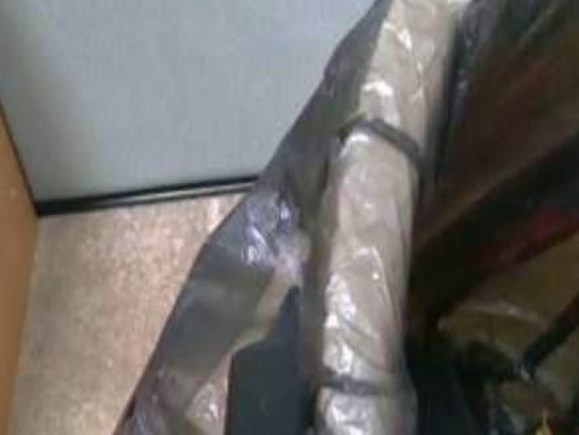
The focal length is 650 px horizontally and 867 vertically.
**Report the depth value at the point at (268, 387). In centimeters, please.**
12.3 cm

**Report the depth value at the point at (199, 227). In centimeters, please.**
67.5 cm

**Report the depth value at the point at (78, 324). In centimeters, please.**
61.7 cm

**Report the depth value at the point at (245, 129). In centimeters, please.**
64.9 cm

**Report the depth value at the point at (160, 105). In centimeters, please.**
62.5 cm

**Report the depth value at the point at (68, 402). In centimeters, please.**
57.1 cm

